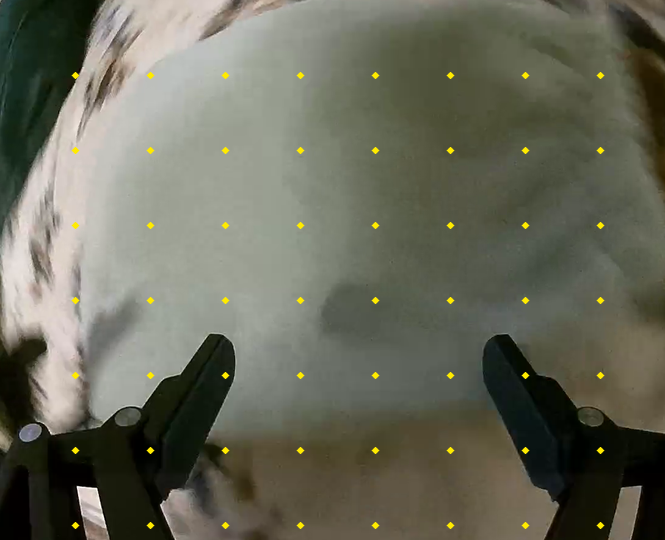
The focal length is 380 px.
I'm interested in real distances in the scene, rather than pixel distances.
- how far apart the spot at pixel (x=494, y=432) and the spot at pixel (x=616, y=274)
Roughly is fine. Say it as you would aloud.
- Ten centimetres
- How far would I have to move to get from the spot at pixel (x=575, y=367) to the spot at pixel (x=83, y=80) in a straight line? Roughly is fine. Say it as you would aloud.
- Ninety-one centimetres
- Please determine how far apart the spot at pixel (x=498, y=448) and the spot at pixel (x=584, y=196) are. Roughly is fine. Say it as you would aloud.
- Fourteen centimetres
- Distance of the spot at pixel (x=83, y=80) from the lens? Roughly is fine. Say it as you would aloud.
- Sixty centimetres
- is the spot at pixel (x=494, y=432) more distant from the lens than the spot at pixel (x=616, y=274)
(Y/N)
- Y
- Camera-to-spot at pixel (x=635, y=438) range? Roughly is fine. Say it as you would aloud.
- Six centimetres
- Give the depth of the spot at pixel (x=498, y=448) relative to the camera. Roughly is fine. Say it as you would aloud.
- Seventeen centimetres
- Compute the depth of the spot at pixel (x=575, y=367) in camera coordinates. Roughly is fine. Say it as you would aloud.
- Fifteen centimetres
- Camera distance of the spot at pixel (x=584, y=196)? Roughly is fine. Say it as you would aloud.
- Sixteen centimetres
